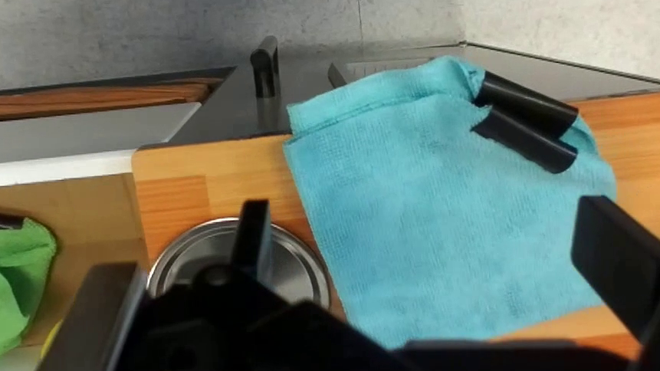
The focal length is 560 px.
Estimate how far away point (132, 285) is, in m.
0.109
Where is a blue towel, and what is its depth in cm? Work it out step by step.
Location: (446, 217)
Edges: (317, 242), (600, 154)
Apparent size = √((600 − 317)² + (242 − 154)²) = 296 px
True size ≈ 16.0 cm
Distance from the camera = focal length × true size ÷ apparent size = 560 × 16.0 ÷ 296 = 30.3 cm
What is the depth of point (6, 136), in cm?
40.5
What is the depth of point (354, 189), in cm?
31.0
